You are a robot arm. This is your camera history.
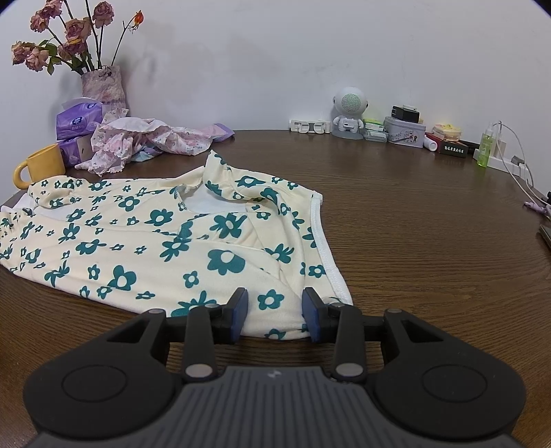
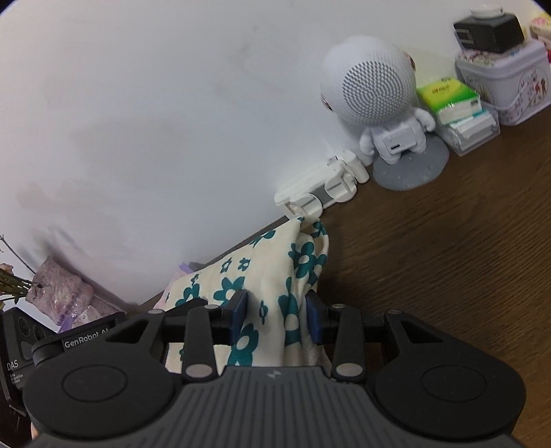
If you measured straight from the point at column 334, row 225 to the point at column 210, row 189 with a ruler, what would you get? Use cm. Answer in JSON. {"result_cm": 17.5}
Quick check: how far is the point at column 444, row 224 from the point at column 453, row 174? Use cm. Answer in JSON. {"result_cm": 4.8}
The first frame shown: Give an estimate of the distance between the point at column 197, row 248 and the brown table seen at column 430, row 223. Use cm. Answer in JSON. {"result_cm": 25.8}
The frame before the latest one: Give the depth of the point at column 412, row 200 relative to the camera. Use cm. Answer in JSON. {"result_cm": 31.7}
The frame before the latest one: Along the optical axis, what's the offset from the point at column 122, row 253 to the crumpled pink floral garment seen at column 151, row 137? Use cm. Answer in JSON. {"result_cm": 25.5}
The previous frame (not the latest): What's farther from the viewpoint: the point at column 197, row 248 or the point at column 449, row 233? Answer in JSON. {"result": "point at column 449, row 233"}
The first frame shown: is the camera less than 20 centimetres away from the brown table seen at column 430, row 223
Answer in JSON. {"result": false}
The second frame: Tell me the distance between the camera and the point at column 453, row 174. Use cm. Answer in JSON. {"result_cm": 15.7}
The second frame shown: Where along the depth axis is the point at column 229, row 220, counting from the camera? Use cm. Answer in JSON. {"result_cm": 35.4}
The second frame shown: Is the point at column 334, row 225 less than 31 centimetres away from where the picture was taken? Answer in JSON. {"result": true}
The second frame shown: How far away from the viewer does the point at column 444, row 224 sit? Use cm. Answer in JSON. {"result_cm": 14.3}
